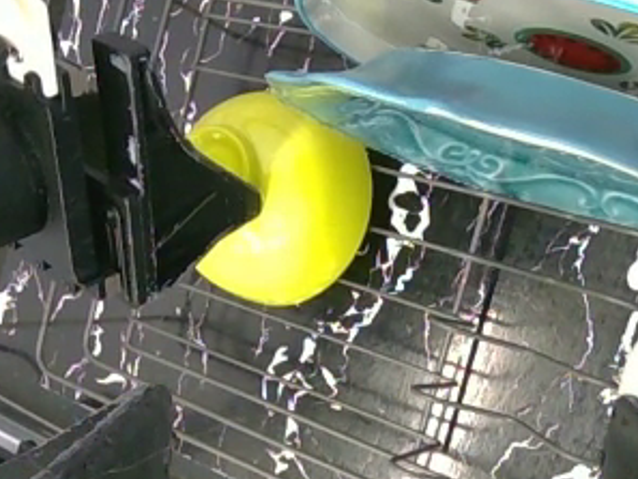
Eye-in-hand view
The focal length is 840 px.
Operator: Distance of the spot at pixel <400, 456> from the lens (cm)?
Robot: about 43.1 cm
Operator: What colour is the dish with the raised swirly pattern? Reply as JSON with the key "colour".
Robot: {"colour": "blue"}
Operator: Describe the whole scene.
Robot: A black gripper is up against a yellow object on a metal wire rack. Two dishes are at the top right, one blue with raised swirls and one pale with a painted pattern. The surface under the rack is black with white marbled streaks.
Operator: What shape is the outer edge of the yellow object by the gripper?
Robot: Its outer edge is rounded, like part of a circle.
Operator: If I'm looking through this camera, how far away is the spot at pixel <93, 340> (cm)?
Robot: about 54.7 cm
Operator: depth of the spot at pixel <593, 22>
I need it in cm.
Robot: about 25.6 cm
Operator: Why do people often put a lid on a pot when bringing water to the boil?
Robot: A lid keeps the heat in, so the water boils sooner.
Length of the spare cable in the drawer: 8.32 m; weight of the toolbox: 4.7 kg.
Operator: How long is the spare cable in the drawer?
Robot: The spare cable in the drawer is 8.32 m long.
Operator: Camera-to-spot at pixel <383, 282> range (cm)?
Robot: about 44.7 cm
